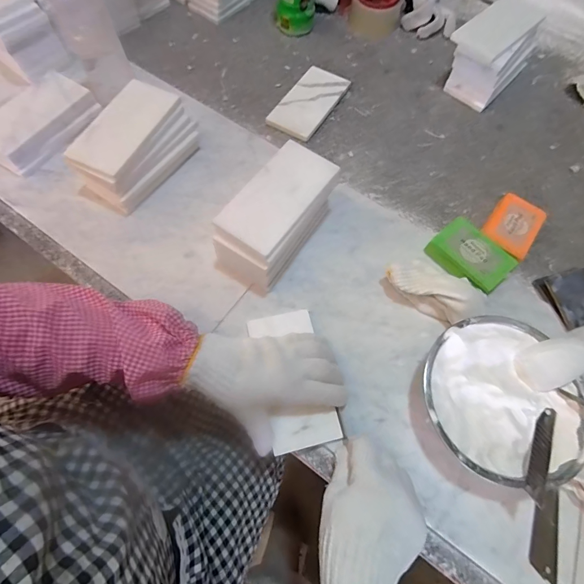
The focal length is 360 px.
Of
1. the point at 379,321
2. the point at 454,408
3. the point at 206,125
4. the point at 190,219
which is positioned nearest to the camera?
the point at 454,408

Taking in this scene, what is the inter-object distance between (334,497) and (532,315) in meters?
0.339

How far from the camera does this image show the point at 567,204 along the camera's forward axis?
536 mm

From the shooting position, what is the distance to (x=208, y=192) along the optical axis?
1.654ft

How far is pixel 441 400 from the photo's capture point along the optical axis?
0.361 m

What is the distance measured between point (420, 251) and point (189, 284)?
307mm

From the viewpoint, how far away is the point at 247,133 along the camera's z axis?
1.827 ft

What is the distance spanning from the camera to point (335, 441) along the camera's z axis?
383 mm

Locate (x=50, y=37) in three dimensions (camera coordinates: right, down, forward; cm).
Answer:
(-37.2, -39.2, 55.0)

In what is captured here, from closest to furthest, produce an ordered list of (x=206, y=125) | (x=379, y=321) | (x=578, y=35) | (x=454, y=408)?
1. (x=454, y=408)
2. (x=379, y=321)
3. (x=206, y=125)
4. (x=578, y=35)

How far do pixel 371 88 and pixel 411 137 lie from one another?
124mm

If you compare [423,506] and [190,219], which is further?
[190,219]

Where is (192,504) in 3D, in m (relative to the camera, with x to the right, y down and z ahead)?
(-0.107, 0.230, 0.386)

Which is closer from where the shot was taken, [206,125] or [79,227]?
[79,227]

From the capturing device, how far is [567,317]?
44.6cm

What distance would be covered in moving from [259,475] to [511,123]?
0.672m

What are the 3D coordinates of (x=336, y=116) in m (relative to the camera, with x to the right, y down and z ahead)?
(0.074, -0.288, 0.585)

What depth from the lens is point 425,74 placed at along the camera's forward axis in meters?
0.638

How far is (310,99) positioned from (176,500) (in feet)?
1.921

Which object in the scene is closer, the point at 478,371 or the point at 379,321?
the point at 478,371

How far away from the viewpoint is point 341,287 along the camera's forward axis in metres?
0.454

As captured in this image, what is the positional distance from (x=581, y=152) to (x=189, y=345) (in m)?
0.679

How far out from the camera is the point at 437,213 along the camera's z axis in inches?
20.43
